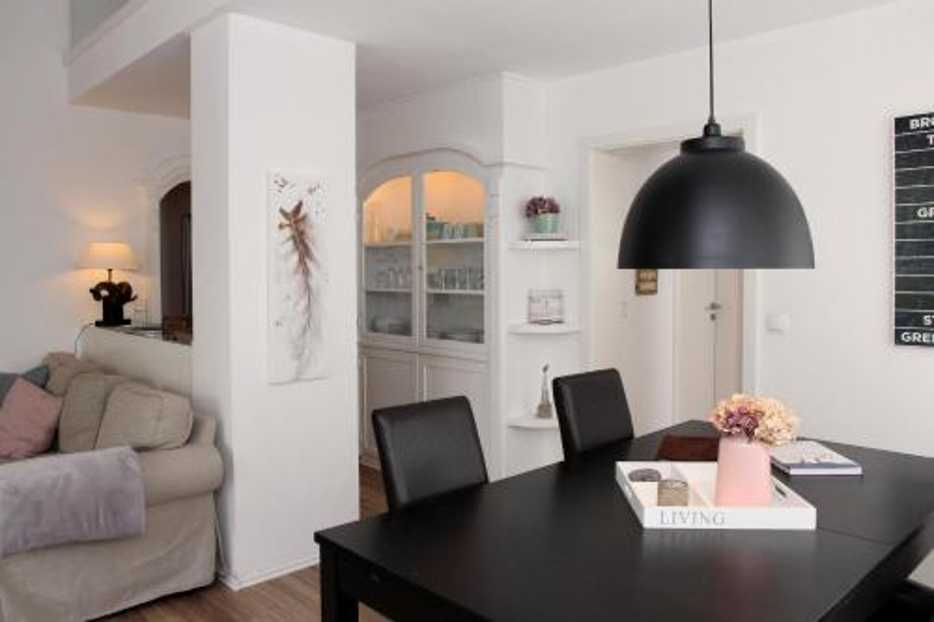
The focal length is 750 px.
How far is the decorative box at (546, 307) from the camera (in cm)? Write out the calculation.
Edge pixels: (526, 307), (564, 307)
Actual span ≈ 22.3 cm
Span in the image = 564 - 526 = 38 px
Distance = focal length * actual span / span in the image = 750 * 22.3 / 38 = 440.1 cm
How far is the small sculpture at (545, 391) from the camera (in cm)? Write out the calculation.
Edge pixels: (545, 364), (544, 419)
Actual span ≈ 31.9 cm
Span in the image = sqrt((545 - 544)^2 + (419 - 364)^2) = 55 px
Distance = focal length * actual span / span in the image = 750 * 31.9 / 55 = 435.0 cm
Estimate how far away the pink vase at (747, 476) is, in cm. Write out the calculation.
Edge pixels: (741, 436), (741, 507)
Actual span ≈ 18.0 cm
Span in the image = 507 - 436 = 71 px
Distance = focal length * actual span / span in the image = 750 * 18.0 / 71 = 190.1 cm
